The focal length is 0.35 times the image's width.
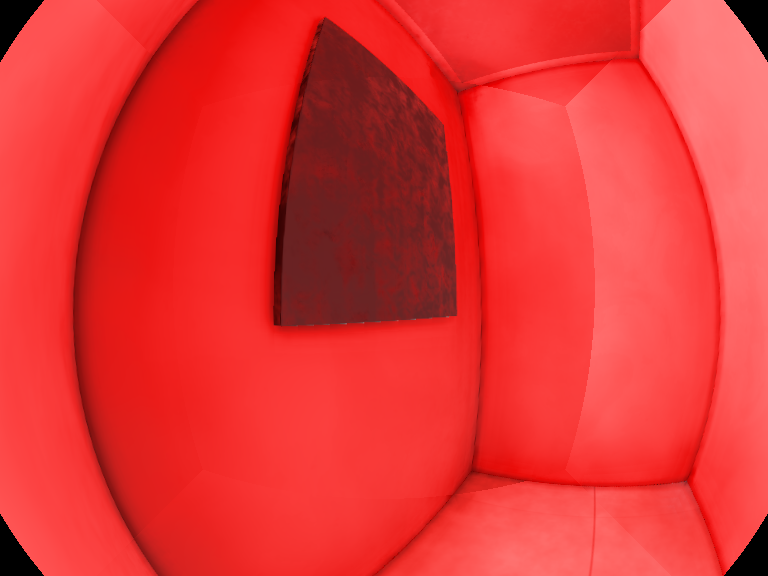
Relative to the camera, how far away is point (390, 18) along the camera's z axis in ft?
2.061

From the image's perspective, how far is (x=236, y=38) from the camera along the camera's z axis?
0.245m

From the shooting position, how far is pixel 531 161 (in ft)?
2.878

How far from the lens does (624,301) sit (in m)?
0.656

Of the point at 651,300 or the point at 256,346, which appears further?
the point at 651,300

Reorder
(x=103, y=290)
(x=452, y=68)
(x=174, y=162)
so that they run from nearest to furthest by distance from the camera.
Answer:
(x=103, y=290), (x=174, y=162), (x=452, y=68)

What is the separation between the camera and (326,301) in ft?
1.227

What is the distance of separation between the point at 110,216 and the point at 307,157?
27.7 cm

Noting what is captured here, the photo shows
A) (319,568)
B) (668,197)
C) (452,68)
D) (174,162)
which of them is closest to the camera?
(174,162)

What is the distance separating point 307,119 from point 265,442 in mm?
473

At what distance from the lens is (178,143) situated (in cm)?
21.7

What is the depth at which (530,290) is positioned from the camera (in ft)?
2.888

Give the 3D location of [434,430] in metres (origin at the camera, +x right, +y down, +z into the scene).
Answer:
(0.139, 0.394, 0.661)

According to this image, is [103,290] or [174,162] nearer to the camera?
[103,290]

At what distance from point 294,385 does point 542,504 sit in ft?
3.201

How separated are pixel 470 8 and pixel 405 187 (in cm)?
86.1

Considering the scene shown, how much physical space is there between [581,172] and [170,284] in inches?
46.67

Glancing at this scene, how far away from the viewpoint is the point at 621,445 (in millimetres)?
580

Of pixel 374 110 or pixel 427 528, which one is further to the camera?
pixel 427 528

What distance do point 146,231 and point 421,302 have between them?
0.517m

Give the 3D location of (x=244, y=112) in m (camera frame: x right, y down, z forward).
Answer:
(-0.194, -0.245, 0.283)

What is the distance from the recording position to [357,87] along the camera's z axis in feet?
1.461

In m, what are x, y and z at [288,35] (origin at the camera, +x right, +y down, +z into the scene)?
(-0.179, -0.474, 0.322)
